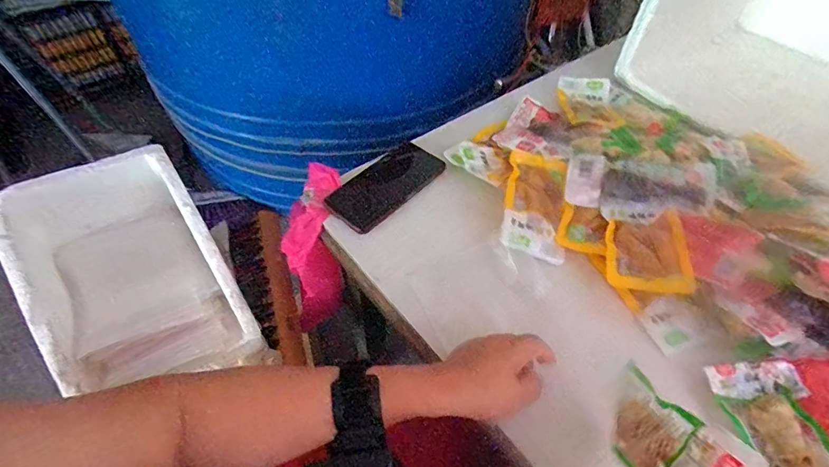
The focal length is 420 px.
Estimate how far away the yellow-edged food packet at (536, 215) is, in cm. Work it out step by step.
Edges: (535, 154), (533, 257)
Physical size ≈ 12.5 cm
Size in the image = √((535 - 533)² + (257 - 154)²) = 103 px
Depth = focal length × physical size / size in the image = 420 × 12.5 / 103 = 51.0 cm
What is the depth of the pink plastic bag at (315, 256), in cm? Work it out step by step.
Edges: (309, 164), (313, 328)
Physical size ≈ 22.9 cm
Size in the image = √((313 - 309)² + (328 - 164)²) = 164 px
Depth = focal length × physical size / size in the image = 420 × 22.9 / 164 = 58.6 cm
